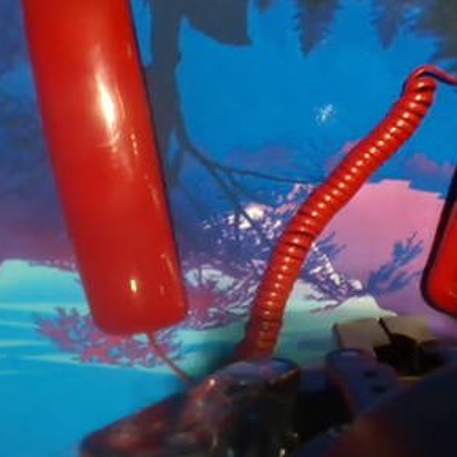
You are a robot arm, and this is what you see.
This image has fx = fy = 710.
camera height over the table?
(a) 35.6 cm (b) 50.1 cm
(a)
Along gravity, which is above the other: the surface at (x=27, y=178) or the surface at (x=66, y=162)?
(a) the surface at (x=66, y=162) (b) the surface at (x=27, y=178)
(a)
